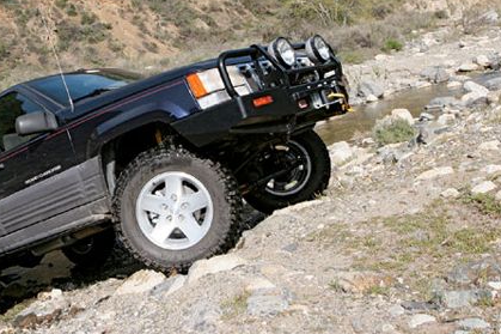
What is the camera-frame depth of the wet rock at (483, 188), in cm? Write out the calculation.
Edges: (471, 193), (494, 183)
True size across the line of sight ≈ 17.5 cm
Size in pixels = sqrt((494 - 471)^2 + (193 - 183)^2) = 25 px
Focal length ≈ 620 px
Distance = focal length * true size / size in pixels = 620 * 17.5 / 25 = 434.0 cm
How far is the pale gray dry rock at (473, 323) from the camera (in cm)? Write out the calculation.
Edges: (457, 324), (489, 324)
True size across the line of sight ≈ 14.4 cm
Size in pixels = 489 - 457 = 32 px
Distance = focal length * true size / size in pixels = 620 * 14.4 / 32 = 279.0 cm
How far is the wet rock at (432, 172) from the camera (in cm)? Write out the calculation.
Edges: (415, 179), (452, 167)
True size across the line of sight ≈ 31.2 cm
Size in pixels = sqrt((452 - 415)^2 + (179 - 167)^2) = 39 px
Distance = focal length * true size / size in pixels = 620 * 31.2 / 39 = 496.0 cm
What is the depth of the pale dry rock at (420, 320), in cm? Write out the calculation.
Edges: (408, 325), (434, 317)
True size across the line of sight ≈ 13.1 cm
Size in pixels = sqrt((434 - 408)^2 + (325 - 317)^2) = 27 px
Distance = focal length * true size / size in pixels = 620 * 13.1 / 27 = 300.8 cm
